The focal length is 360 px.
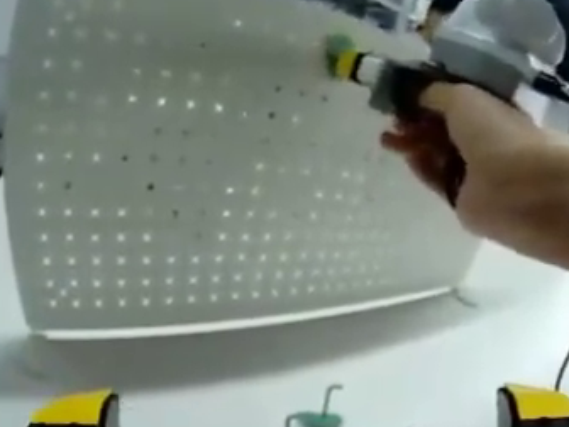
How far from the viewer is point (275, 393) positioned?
0.346 meters

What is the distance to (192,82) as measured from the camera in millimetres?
285

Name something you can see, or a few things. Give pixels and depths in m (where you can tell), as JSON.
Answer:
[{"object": "white table", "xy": [200, 390], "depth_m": 0.328}, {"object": "green hook", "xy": [337, 49]}, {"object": "white perforated mounting plate", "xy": [182, 151], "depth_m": 0.309}]

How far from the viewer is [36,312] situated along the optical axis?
0.305 metres

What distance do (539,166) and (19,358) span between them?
0.462m

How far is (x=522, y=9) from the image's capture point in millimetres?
147

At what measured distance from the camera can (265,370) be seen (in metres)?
0.374

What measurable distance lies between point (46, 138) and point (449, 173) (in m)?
0.317

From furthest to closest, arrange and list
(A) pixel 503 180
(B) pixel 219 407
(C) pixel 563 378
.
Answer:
1. (C) pixel 563 378
2. (B) pixel 219 407
3. (A) pixel 503 180

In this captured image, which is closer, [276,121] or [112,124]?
[112,124]

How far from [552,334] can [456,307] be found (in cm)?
23.5

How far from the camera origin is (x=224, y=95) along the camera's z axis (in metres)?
0.303

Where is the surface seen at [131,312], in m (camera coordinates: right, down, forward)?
(-0.168, 0.106, 0.357)

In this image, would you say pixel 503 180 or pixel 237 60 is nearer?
pixel 503 180

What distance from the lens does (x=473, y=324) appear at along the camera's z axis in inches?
21.24

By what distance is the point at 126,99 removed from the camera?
0.268 m

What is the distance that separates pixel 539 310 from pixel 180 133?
770mm

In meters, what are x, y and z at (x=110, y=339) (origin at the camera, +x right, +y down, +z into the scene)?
(-0.197, 0.139, 0.355)
